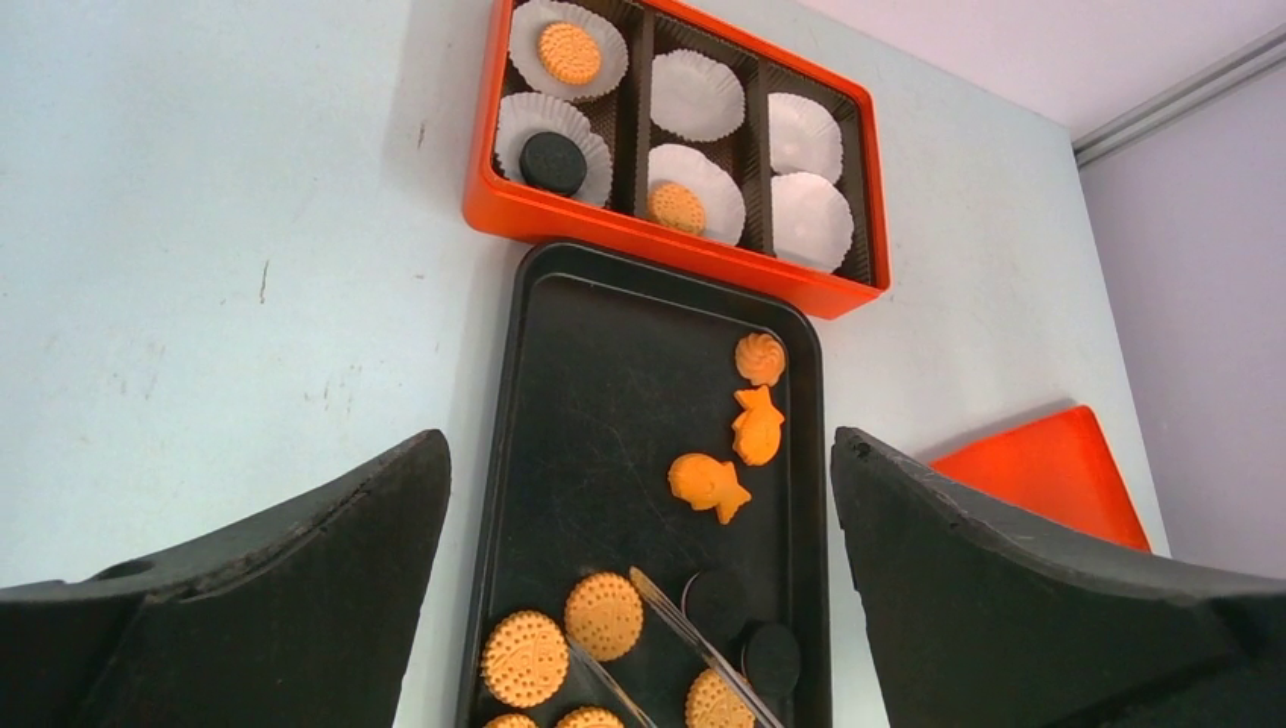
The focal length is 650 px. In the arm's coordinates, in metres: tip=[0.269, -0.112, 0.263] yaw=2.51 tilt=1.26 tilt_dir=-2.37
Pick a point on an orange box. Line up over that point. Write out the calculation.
Orange box: at (669, 258)
Where the gripper would land: (438, 536)
Offset right in the picture ≈ 0.130 m
Offset up in the picture ≈ 0.187 m
Picture right, in the arm's axes = (cos(yaw), sin(yaw)) = (cos(2.51), sin(2.51)) = (-0.807, 0.590)
Picture up, in the arm's axes = (-sin(yaw), cos(yaw)) = (-0.590, -0.807)
Move = offset right × picture right + offset up × picture up = 0.130 × (-0.807, 0.590) + 0.187 × (-0.590, -0.807) = (-0.215, -0.074) m
Goal = tip + move = (0.269, -0.112) + (-0.215, -0.074) = (0.054, -0.186) m
Distance to move = √((-0.215)² + (-0.074)²) = 0.227 m
Lined up already (within 0.02 m)? 0.227 ≥ 0.02, so no
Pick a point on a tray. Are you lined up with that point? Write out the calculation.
Tray: at (607, 381)
Where the gripper would land: (438, 536)
Offset right in the picture ≈ 0.100 m
Offset up in the picture ≈ 0.104 m
Picture right, in the arm's axes = (cos(yaw), sin(yaw)) = (cos(2.51), sin(2.51)) = (-0.807, 0.590)
Picture up, in the arm's axes = (-sin(yaw), cos(yaw)) = (-0.590, -0.807)
Move = offset right × picture right + offset up × picture up = 0.100 × (-0.807, 0.590) + 0.104 × (-0.590, -0.807) = (-0.142, -0.025) m
Goal = tip + move = (0.269, -0.112) + (-0.142, -0.025) = (0.127, -0.137) m
Distance to move = √((-0.142)² + (-0.025)²) = 0.144 m
Lined up (within 0.02 m)? 0.144 ≥ 0.02, so no
